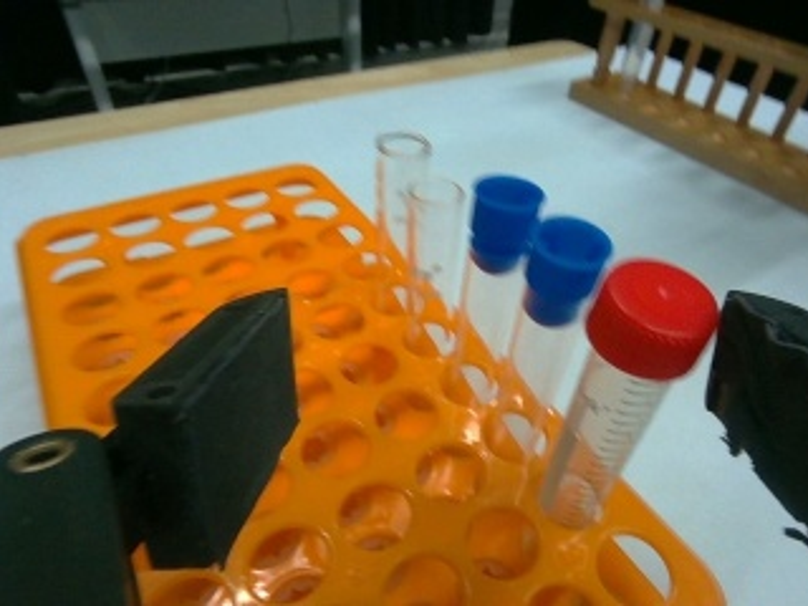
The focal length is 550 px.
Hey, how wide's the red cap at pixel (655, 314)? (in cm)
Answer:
Around 1.8 centimeters, I'd say.
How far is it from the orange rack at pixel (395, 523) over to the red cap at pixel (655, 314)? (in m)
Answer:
Estimated: 0.086 meters.
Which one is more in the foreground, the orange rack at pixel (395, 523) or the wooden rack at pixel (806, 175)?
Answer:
The orange rack.
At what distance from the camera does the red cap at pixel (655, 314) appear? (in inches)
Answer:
About 3.5 inches.
